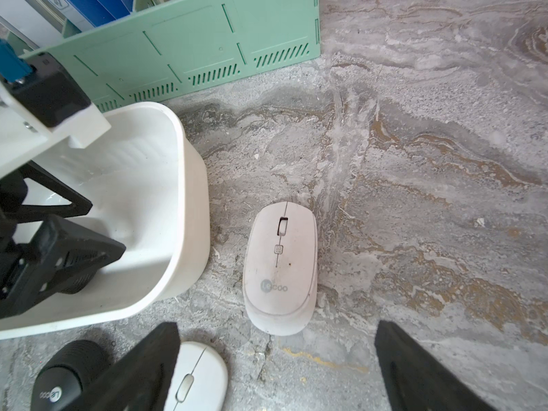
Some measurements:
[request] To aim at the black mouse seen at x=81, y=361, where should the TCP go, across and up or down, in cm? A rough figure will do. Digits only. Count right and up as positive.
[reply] (-17, -11)
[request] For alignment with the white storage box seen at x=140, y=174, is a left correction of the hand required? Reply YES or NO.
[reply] YES.
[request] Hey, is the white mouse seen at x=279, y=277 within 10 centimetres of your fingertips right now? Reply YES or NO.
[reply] YES.
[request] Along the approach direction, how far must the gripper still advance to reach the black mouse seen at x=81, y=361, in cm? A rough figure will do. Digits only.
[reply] 5
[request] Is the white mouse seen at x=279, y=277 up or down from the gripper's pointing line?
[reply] down
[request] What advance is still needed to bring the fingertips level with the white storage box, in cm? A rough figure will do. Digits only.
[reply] 19
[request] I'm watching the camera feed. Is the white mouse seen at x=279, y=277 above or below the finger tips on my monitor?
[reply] Above.
